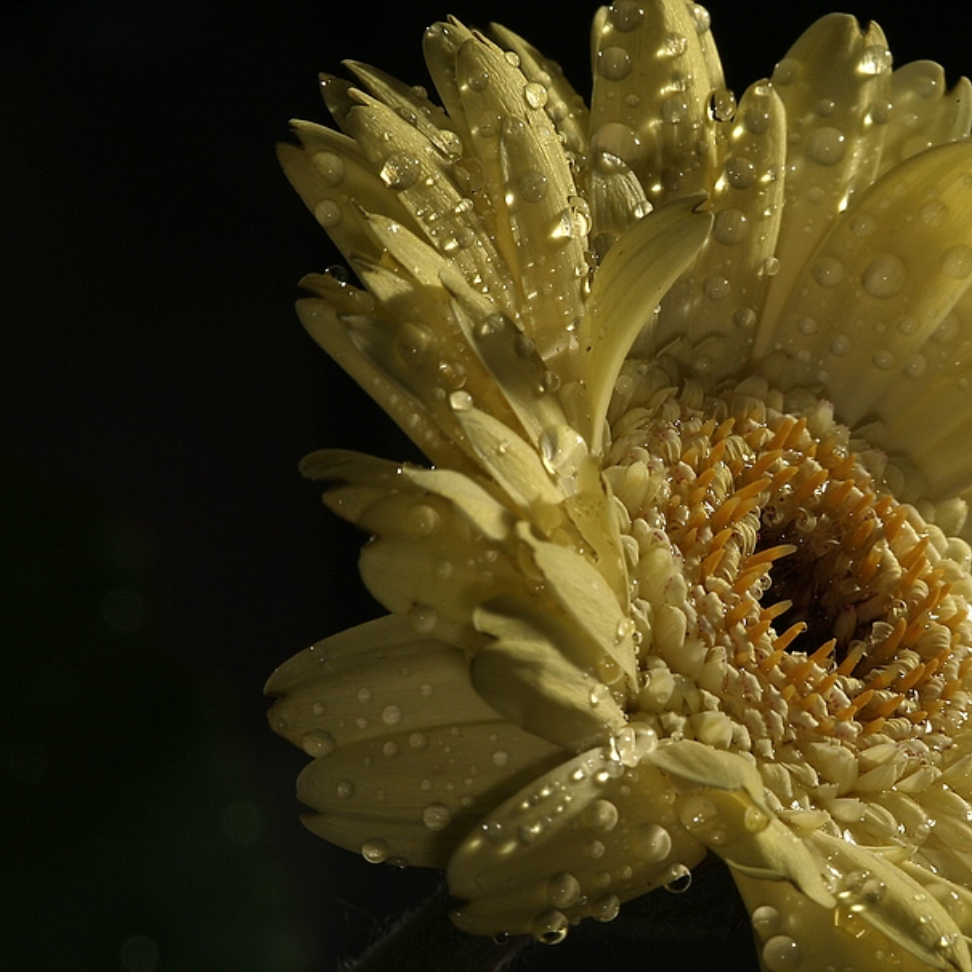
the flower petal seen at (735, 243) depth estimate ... 4.7 inches
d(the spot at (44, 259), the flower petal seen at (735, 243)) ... 2.8 inches
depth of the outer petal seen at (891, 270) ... 4.9 inches
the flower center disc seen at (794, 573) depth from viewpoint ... 5.0 inches
